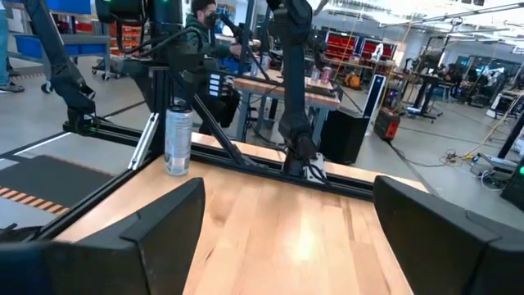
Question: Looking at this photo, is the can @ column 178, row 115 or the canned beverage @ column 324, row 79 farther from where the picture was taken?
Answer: the canned beverage

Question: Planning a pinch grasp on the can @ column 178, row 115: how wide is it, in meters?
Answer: approximately 0.056 meters

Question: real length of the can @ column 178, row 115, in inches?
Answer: approximately 6.3 inches

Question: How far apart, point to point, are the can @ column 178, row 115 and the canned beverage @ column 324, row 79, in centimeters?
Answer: approximately 191.9 centimeters

